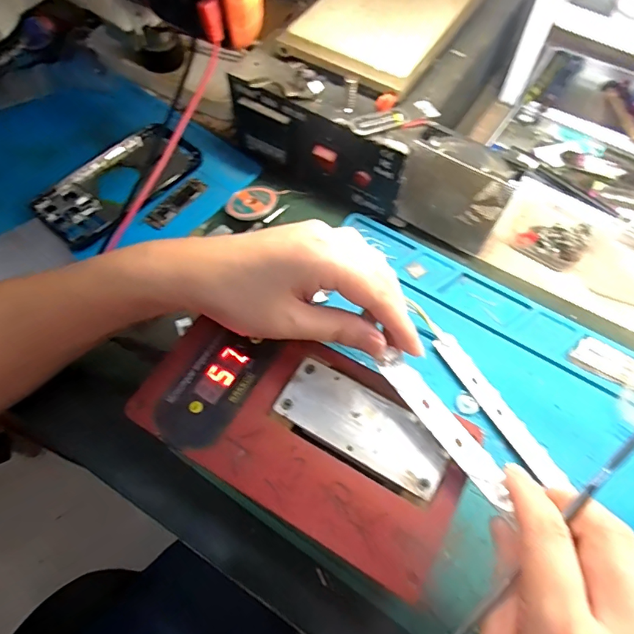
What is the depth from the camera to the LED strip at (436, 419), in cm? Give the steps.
Edges: (382, 355), (513, 508)
Actual size parallel to the image plane ≈ 11.3 cm
Size in the image = sqrt((513 - 382)^2 + (508 - 355)^2) = 201 px
Focal length ≈ 470 px
Depth = focal length * actual size / size in the image = 470 * 11.3 / 201 = 26.4 cm
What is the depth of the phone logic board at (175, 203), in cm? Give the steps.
Edges: (149, 225), (201, 181)
Actual size parallel to the image plane ≈ 6.2 cm
Size in the image = sqrt((201 - 149)^2 + (225 - 181)^2) = 68 px
Depth = focal length * actual size / size in the image = 470 * 6.2 / 68 = 42.9 cm
